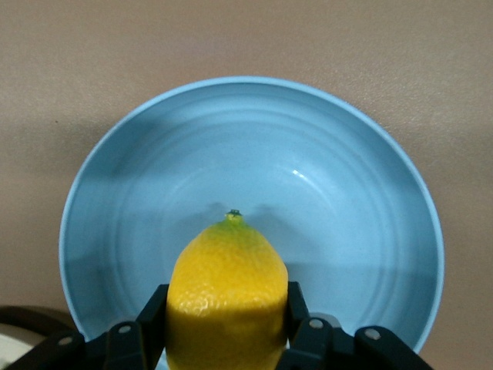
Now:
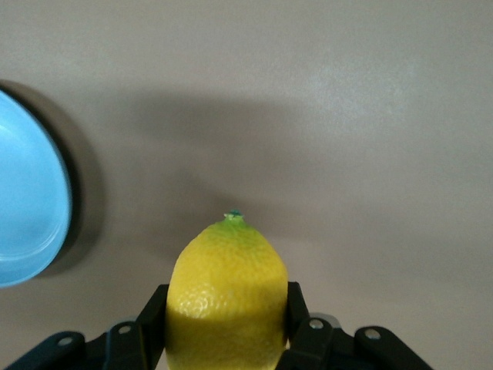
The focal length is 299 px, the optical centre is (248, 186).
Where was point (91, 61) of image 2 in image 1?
[450, 39]
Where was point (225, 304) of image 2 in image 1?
moved
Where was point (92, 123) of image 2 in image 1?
[440, 143]
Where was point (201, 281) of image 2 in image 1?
moved
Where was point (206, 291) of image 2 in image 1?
moved
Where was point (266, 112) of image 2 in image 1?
out of view
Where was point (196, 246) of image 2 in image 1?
moved
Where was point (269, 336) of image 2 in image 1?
moved
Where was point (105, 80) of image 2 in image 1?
[473, 68]
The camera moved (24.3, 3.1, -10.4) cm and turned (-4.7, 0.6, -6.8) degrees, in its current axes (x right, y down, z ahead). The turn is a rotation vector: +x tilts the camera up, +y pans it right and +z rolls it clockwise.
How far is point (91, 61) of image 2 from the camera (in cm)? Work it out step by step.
In image 1: (450, 39)
Lens distortion: small
With the camera's turn undone = (450, 39) rotated by (4.7, -0.6, 6.8) degrees = (472, 35)
Shift in x = 472 - 91 = 381 px
Pixels from centre = 472 - 248 = 224 px
Depth = (focal length × move right - pixels from centre × move ahead) / shift = (299 × 24.3 - 224 × (-10.4)) / 381 = (7265.7 - (-2329.6)) / 381 = 9595.3 / 381 = 25.2 cm
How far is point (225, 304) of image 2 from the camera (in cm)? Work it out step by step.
In image 1: it moved, so can't triangulate
Depth ≈ 11.7 cm
